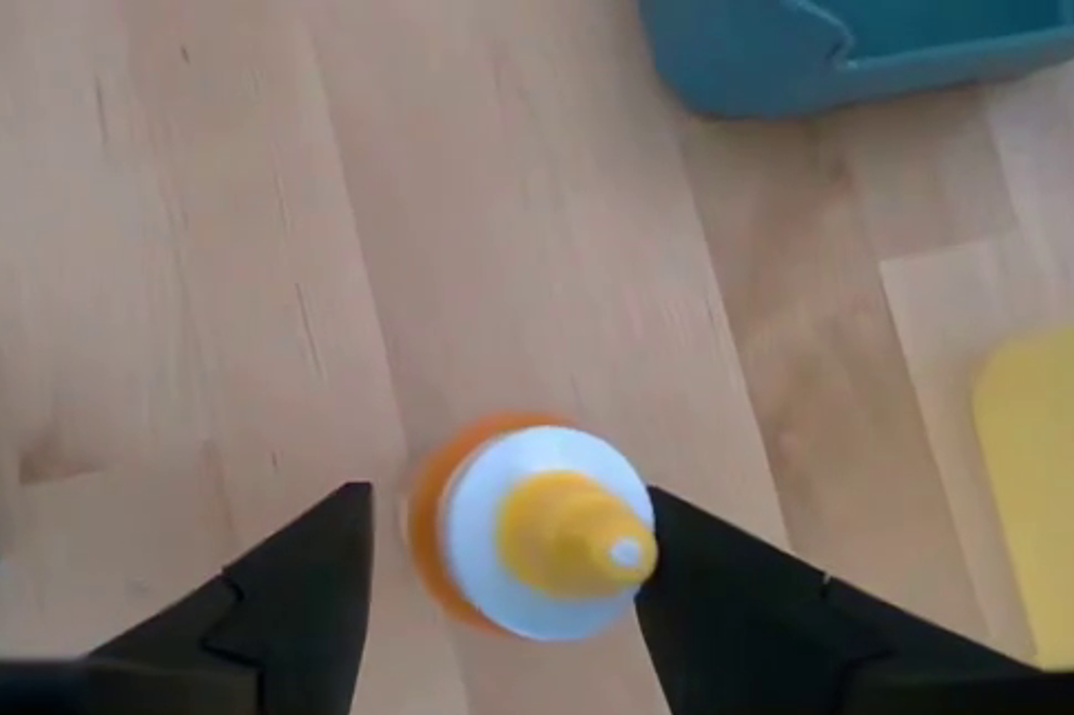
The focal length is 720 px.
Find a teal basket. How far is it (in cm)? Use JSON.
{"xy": [765, 58], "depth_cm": 16.2}
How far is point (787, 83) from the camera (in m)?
0.171
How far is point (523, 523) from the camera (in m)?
0.087
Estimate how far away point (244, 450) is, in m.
0.182
